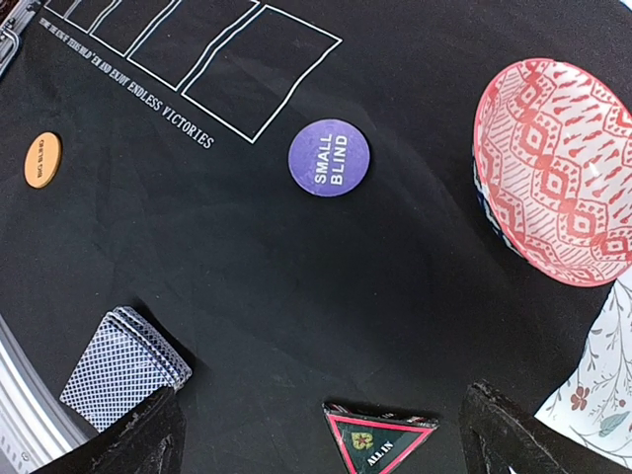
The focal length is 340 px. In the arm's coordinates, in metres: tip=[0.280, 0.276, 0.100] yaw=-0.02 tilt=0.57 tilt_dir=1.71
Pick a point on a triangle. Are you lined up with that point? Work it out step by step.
Triangle: pixel (373, 441)
Going straight down, the gripper lands at: (338, 347)
Error right in the picture ~ 0.019 m
Error up in the picture ~ -0.057 m
Picture right, in the arm's axes = (cos(yaw), sin(yaw)) = (cos(-0.02), sin(-0.02)) = (1.000, -0.020)
Picture up, in the arm's axes = (-sin(yaw), cos(yaw)) = (0.020, 1.000)
Move = error right * picture right + error up * picture up = 0.019 * (1.000, -0.020) + (-0.057) * (0.020, 1.000) = (0.018, -0.057) m
Goal = tip + move = (0.280, 0.276) + (0.018, -0.057) = (0.298, 0.219) m
Distance to move = sqrt(0.018**2 + (-0.057)**2) = 0.060 m
Lined up (within 0.02 m)? 0.060 >= 0.02, so no
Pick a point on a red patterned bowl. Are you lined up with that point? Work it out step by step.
Red patterned bowl: pixel (554, 130)
Going straight down, the gripper lands at: (338, 347)
Error right in the picture ~ 0.139 m
Error up in the picture ~ 0.119 m
Picture right, in the arm's axes = (cos(yaw), sin(yaw)) = (cos(-0.02), sin(-0.02)) = (1.000, -0.020)
Picture up, in the arm's axes = (-sin(yaw), cos(yaw)) = (0.020, 1.000)
Move = error right * picture right + error up * picture up = 0.139 * (1.000, -0.020) + 0.119 * (0.020, 1.000) = (0.141, 0.116) m
Goal = tip + move = (0.280, 0.276) + (0.141, 0.116) = (0.421, 0.392) m
Distance to move = sqrt(0.141**2 + 0.116**2) = 0.183 m
Lined up (within 0.02 m)? 0.183 >= 0.02, so no
